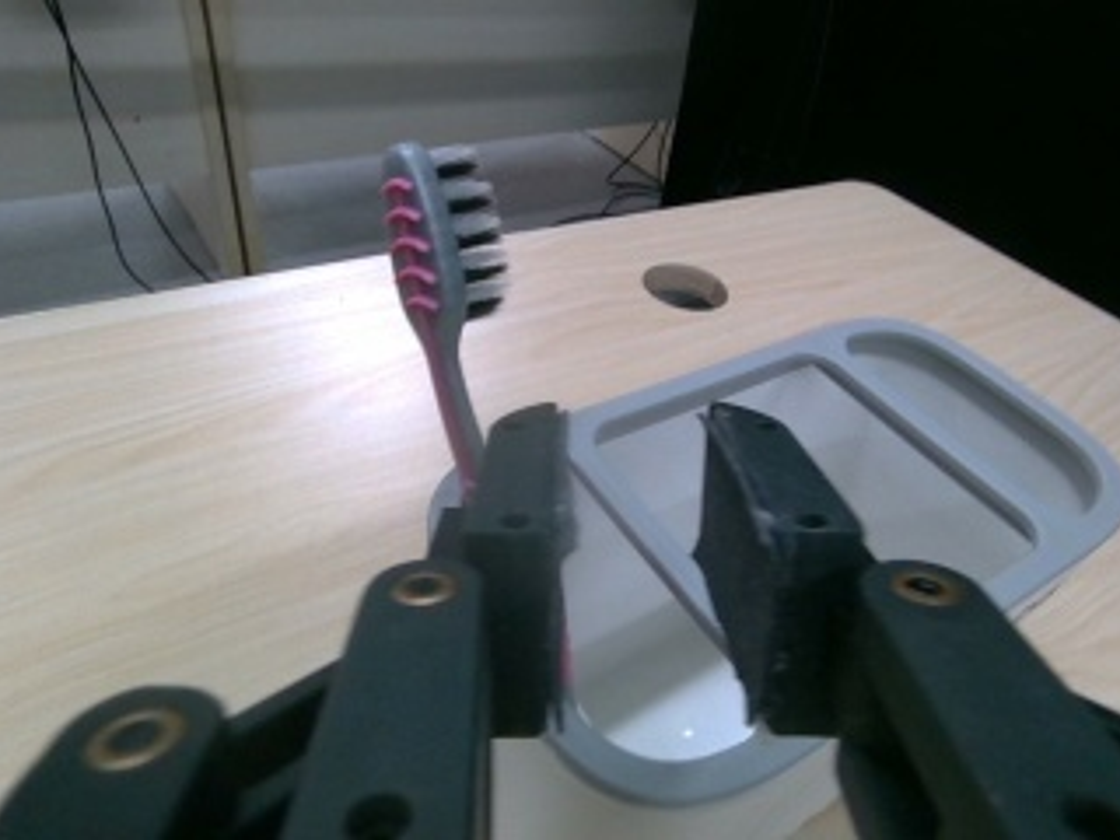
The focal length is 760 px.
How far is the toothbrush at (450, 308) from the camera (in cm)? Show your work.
Physical size ≈ 1.7 cm
Edges: (408, 315), (502, 300)
Size in the image = √((502 − 408)² + (315 − 300)²) = 95 px
Distance from the camera = focal length × physical size ÷ size in the image = 760 × 1.7 ÷ 95 = 13.6 cm
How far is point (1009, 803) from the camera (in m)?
0.05
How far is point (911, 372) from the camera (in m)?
0.20
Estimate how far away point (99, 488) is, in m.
0.27
